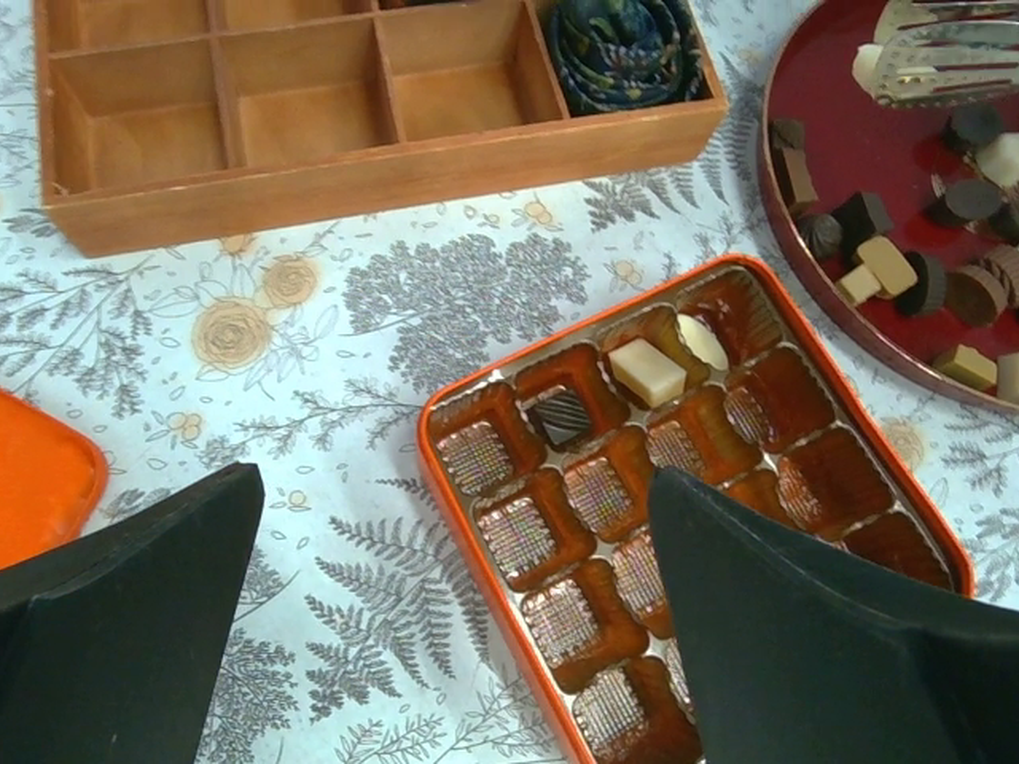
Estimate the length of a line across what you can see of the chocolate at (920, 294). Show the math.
True span ≈ 3.2 cm
Endpoints: (916, 316), (929, 257)
Span in pixels = sqrt((929 - 916)^2 + (316 - 257)^2) = 60 px
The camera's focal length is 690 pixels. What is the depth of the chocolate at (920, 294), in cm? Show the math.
Distance = focal length * true span / span in pixels = 690 * 3.2 / 60 = 36.8 cm
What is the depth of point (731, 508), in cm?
11.4
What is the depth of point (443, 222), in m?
0.38
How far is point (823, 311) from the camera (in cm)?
37.5
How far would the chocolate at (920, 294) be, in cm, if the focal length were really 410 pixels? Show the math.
Distance = focal length * true span / span in pixels = 410 * 3.2 / 60 = 21.9 cm
